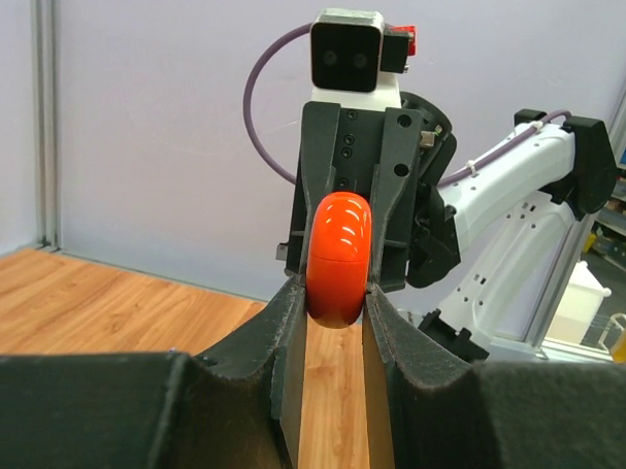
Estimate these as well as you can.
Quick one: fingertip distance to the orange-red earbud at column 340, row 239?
3 cm

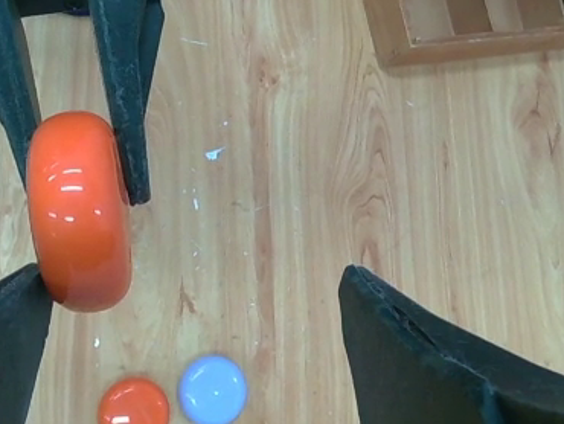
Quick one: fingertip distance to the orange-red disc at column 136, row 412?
29 cm

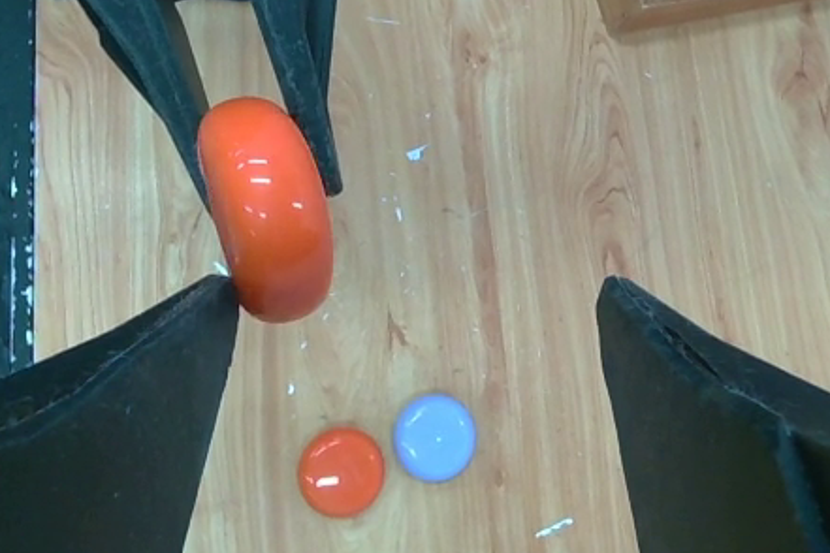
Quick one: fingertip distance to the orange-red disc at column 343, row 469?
30 cm

